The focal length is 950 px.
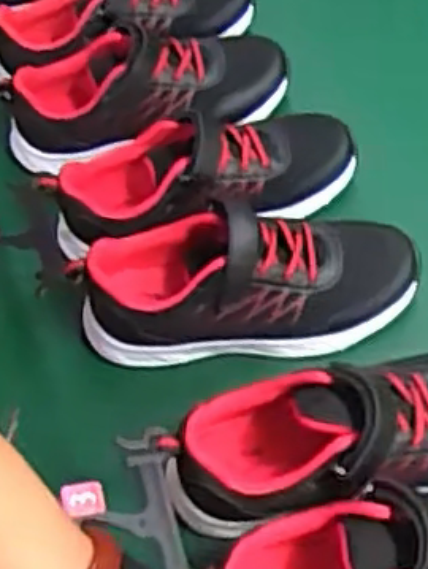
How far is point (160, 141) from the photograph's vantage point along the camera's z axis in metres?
0.718

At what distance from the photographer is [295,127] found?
744 mm

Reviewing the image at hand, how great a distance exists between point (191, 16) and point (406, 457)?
0.416 m

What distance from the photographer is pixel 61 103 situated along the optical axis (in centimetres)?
78.8

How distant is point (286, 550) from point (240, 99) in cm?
35.7

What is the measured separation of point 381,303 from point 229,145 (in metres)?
0.168

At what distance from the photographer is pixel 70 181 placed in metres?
0.694

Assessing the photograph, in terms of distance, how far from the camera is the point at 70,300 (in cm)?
71.1

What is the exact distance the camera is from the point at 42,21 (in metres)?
0.822

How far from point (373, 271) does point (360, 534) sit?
213 mm

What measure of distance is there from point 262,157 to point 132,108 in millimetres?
118

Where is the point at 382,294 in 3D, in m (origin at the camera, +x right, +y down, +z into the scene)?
(0.118, 0.006, 0.666)

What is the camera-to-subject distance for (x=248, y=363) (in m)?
0.692

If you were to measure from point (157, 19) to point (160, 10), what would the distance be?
0.014m

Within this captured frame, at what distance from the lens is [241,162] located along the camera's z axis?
713mm

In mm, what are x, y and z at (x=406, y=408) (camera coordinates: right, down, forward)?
(118, 75, 593)

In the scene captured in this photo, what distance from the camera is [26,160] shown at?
78.1cm

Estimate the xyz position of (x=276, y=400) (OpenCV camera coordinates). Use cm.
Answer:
(4.0, 7.3, 62.0)
